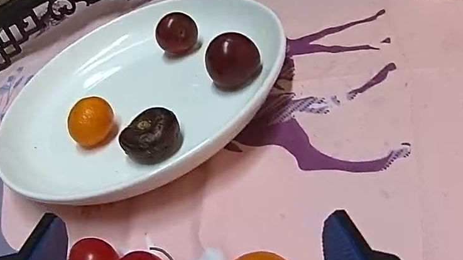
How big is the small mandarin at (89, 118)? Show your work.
Physical size ≈ 3.8 cm
Opposite edges: (83, 99), (98, 146)
Size in pixels = √((98 - 83)² + (146 - 99)²) = 49 px
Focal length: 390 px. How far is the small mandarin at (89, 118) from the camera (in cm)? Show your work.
Distance from the camera = focal length × physical size / size in pixels = 390 × 3.8 / 49 = 30.2 cm
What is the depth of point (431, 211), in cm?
16.5
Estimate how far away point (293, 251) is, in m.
0.18
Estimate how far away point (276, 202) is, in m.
0.21
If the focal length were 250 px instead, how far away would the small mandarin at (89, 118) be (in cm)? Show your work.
Distance from the camera = focal length × physical size / size in pixels = 250 × 3.8 / 49 = 19.4 cm
